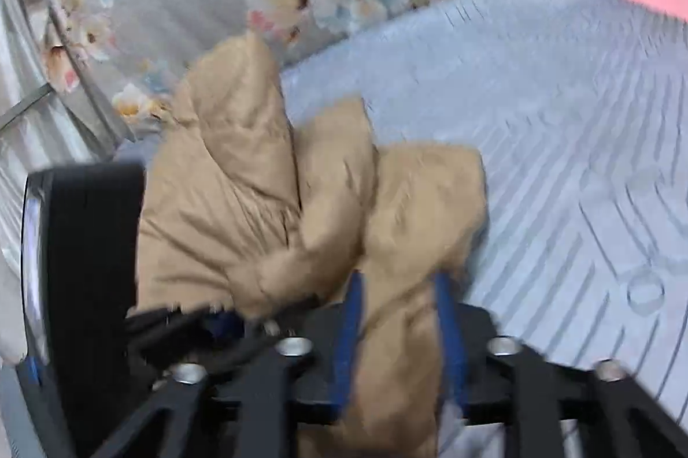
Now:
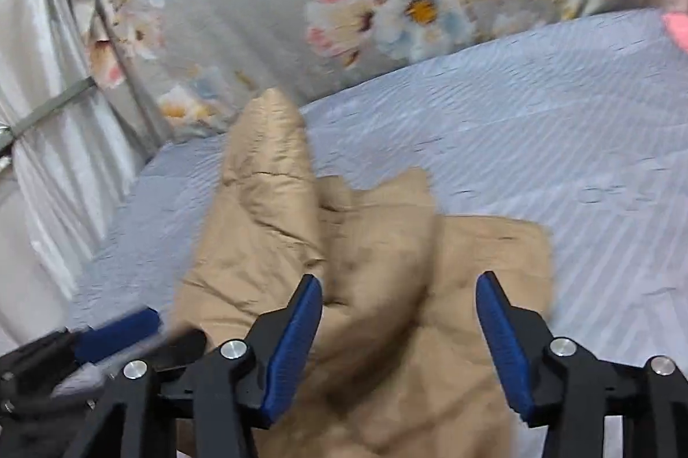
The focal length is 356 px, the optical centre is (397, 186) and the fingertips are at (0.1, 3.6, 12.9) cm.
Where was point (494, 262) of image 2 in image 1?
[427, 184]
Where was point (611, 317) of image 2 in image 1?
[544, 223]
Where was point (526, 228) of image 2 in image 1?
[457, 151]
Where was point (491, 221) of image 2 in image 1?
[424, 147]
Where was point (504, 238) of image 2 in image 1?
[436, 162]
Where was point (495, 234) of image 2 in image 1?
[428, 159]
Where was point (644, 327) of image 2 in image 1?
[583, 230]
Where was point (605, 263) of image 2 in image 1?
[535, 176]
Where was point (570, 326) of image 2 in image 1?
[501, 234]
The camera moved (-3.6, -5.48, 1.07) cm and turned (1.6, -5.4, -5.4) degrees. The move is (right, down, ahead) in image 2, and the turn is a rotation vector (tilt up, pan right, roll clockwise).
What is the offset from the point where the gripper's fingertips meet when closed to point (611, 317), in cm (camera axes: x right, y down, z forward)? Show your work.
Match in image 1: (544, 223)
Lens distortion: too large to triangulate
Estimated depth ≈ 22.6 cm
Right of the camera ≈ 16.6 cm
Down from the camera ≈ 10.2 cm
From the fingertips = (right, down, depth) - fingertips = (16.6, 10.2, 22.6) - (0.1, 3.6, 12.9) = (16.5, 6.6, 9.7) cm
If I closed now, would that point be between the fingertips? no
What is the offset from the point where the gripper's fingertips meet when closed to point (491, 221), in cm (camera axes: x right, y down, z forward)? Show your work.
Match in image 1: (424, 147)
Lens distortion: small
Corrected for the turn = (424, 147) rotated by (-1.6, 5.4, 5.4) degrees = (461, 161)
Disparity in y = 161 - 221 = -60 px
Pixels from centre = 161 - 186 = -25 px
Depth = (focal length · move down - pixels from centre · move ahead) / disparity = (356 · (-5.48) - (-25) · 1.07) / (-60) = (-1950.88 - (-26.75)) / (-60) = -1924.13 / (-60) = 32.1 cm
Right of the camera ≈ 8.6 cm
Down from the camera ≈ 3.3 cm
From the fingertips = (right, down, depth) - fingertips = (8.6, 3.3, 32.1) - (0.1, 3.6, 12.9) = (8.5, -0.3, 19.2) cm
If I closed now, would that point be between the fingertips? no
